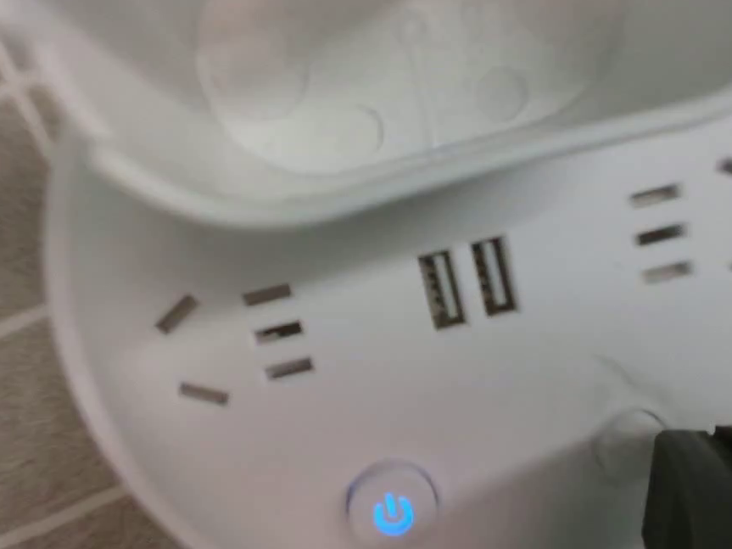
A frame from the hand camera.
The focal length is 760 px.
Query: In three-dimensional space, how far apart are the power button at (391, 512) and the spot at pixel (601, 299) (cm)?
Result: 5.1 centimetres
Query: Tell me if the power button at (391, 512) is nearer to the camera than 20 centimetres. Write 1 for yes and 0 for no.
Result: 1
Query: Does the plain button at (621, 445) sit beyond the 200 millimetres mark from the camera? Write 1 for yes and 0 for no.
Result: 0
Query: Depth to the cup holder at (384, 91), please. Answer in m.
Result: 0.123 metres
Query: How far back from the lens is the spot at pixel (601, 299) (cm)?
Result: 12.6 centimetres
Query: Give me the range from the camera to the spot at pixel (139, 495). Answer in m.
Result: 0.133 metres
